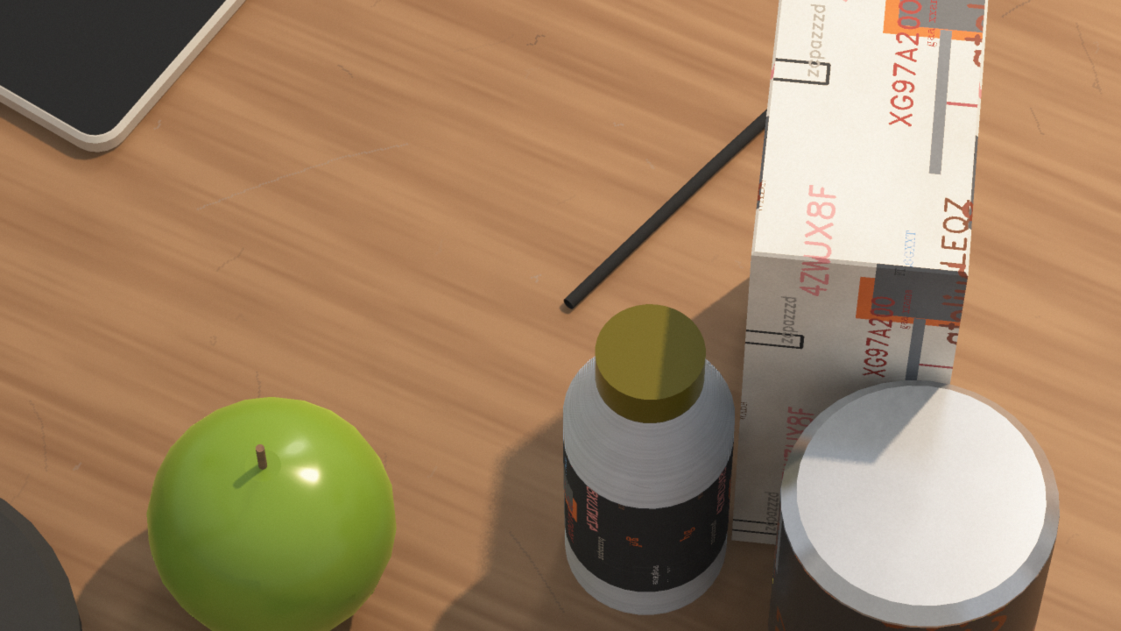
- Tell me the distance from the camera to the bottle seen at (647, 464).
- ~98.8 centimetres
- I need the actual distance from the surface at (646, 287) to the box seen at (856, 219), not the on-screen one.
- ~18.6 centimetres
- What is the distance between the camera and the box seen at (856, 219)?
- ~93.8 centimetres
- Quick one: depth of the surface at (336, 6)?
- ~117.3 centimetres
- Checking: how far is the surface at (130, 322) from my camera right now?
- ~111.2 centimetres
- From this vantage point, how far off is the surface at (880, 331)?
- ~95.8 centimetres
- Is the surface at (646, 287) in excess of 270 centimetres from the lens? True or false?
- False
